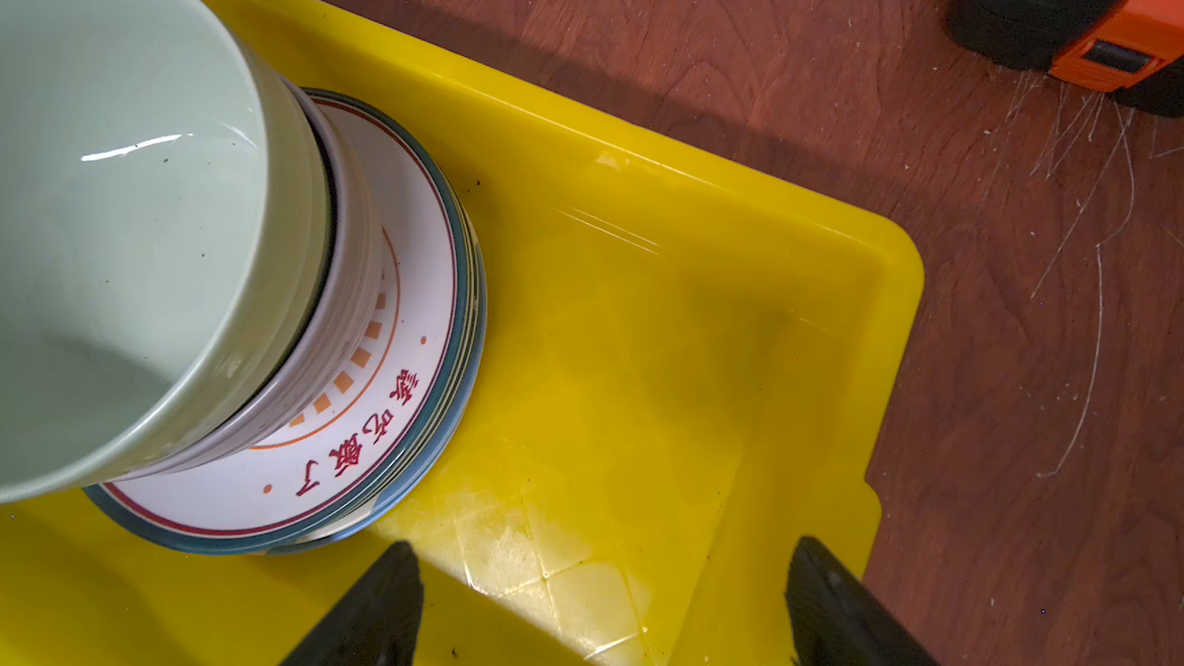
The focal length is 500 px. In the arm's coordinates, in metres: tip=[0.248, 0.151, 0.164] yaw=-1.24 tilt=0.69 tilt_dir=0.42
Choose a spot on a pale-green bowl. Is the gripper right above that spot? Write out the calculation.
Pale-green bowl: at (75, 197)
Where the gripper would land: (619, 466)
Gap right in the image ≈ -0.201 m
Gap up in the image ≈ 0.102 m
Image right, in the arm's axes = (cos(yaw), sin(yaw)) = (cos(-1.24), sin(-1.24)) = (0.325, -0.946)
Image up, in the arm's axes = (-sin(yaw), cos(yaw)) = (0.946, 0.325)
Move = gap right × image right + gap up × image up = -0.201 × (0.325, -0.946) + 0.102 × (0.946, 0.325) = (0.031, 0.223) m
New position = tip + move = (0.248, 0.151) + (0.031, 0.223) = (0.279, 0.374) m
Length of the move = √(0.031² + 0.223²) = 0.225 m
Lined up (within 0.02 m)? 0.225 ≥ 0.02, so no
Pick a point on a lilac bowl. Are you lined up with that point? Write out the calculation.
Lilac bowl: at (351, 311)
Where the gripper would land: (619, 466)
Gap right in the image ≈ -0.096 m
Gap up in the image ≈ 0.060 m
Image right, in the arm's axes = (cos(yaw), sin(yaw)) = (cos(-1.24), sin(-1.24)) = (0.325, -0.946)
Image up, in the arm's axes = (-sin(yaw), cos(yaw)) = (0.946, 0.325)
Move = gap right × image right + gap up × image up = -0.096 × (0.325, -0.946) + 0.060 × (0.946, 0.325) = (0.026, 0.110) m
New position = tip + move = (0.248, 0.151) + (0.026, 0.110) = (0.274, 0.261) m
Length of the move = √(0.026² + 0.110²) = 0.113 m
Lined up (within 0.02 m)? 0.113 ≥ 0.02, so no
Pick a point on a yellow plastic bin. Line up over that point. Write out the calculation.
Yellow plastic bin: at (689, 351)
Where the gripper would land: (619, 466)
Gap right in the image ≈ 0.036 m
Gap up in the image ≈ 0.052 m
Image right, in the arm's axes = (cos(yaw), sin(yaw)) = (cos(-1.24), sin(-1.24)) = (0.325, -0.946)
Image up, in the arm's axes = (-sin(yaw), cos(yaw)) = (0.946, 0.325)
Move = gap right × image right + gap up × image up = 0.036 × (0.325, -0.946) + 0.052 × (0.946, 0.325) = (0.061, -0.017) m
New position = tip + move = (0.248, 0.151) + (0.061, -0.017) = (0.309, 0.134) m
Length of the move = √(0.061² + (-0.017)²) = 0.063 m
Lined up before the move (within 0.02 m)? 0.063 ≥ 0.02, so no
